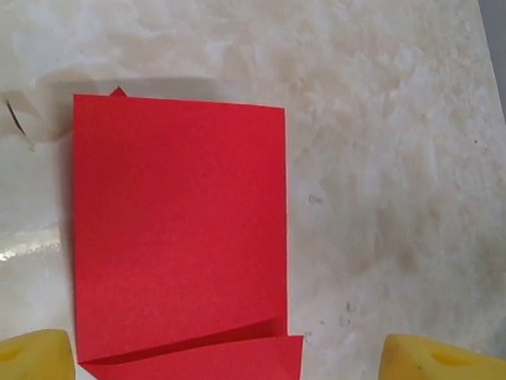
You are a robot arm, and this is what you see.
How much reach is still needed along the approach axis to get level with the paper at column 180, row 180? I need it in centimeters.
10.1
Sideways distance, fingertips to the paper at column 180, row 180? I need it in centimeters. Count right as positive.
-1.8
